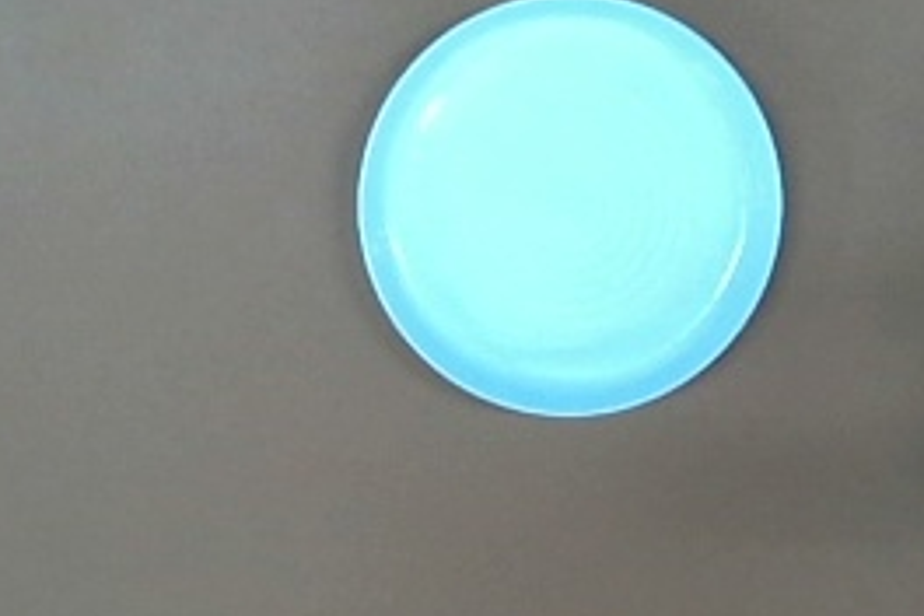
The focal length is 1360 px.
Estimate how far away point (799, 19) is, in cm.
60.5
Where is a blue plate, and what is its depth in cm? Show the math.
Location: (568, 201)
Edges: (358, 204), (782, 204)
Size in pixels = 782 - 358 = 424 px
True size ≈ 18.6 cm
Depth = focal length * true size / size in pixels = 1360 * 18.6 / 424 = 59.7 cm
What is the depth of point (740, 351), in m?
0.62
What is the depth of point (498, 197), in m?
0.61
